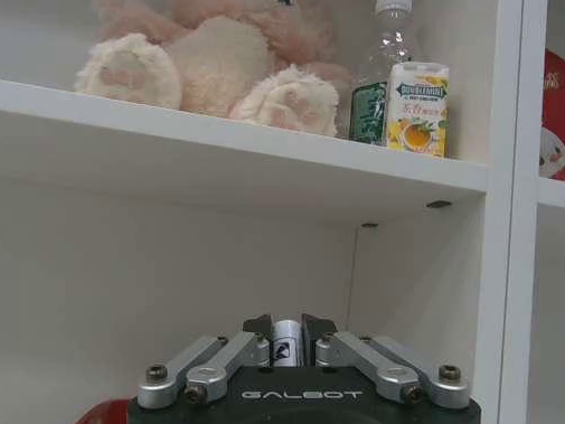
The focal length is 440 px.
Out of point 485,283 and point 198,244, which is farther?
point 198,244

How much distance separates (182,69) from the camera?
365 millimetres

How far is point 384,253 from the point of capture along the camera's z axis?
1.415 ft

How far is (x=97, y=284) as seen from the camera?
0.46m

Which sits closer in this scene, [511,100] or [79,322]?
[511,100]

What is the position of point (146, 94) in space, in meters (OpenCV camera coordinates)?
(-0.091, -0.078, 0.290)

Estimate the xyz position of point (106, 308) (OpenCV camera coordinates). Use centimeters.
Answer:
(-18.6, 10.2, 45.3)

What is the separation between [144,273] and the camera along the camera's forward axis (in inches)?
18.31

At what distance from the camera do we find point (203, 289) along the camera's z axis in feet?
1.56

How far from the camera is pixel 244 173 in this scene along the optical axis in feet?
1.03

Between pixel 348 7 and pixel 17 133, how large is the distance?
42.7 cm

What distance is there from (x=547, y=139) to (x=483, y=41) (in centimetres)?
23.3

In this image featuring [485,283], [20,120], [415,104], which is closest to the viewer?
[20,120]

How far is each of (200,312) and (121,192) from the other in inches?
6.02

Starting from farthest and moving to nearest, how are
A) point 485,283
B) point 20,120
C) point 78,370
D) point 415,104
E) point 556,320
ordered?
point 556,320 > point 78,370 > point 415,104 > point 485,283 > point 20,120

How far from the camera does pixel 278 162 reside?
276 millimetres

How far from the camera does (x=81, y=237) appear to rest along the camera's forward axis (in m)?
0.46

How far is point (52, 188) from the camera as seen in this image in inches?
18.00

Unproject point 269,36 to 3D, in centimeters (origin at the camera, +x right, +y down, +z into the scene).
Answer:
(-1.4, -17.1, 43.2)

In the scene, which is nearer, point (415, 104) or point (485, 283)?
point (485, 283)

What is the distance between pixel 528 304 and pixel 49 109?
313 millimetres

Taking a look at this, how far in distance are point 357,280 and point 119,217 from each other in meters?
0.27

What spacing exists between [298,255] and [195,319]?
135mm
